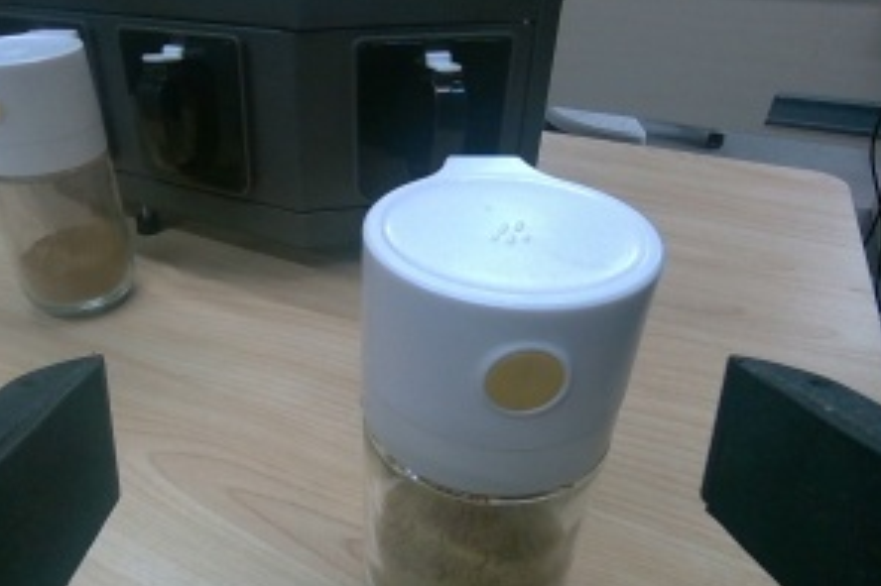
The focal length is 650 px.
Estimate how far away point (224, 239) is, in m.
0.44
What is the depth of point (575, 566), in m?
0.23
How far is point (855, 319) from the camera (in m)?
0.35
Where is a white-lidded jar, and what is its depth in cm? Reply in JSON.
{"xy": [513, 260], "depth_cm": 12.8}
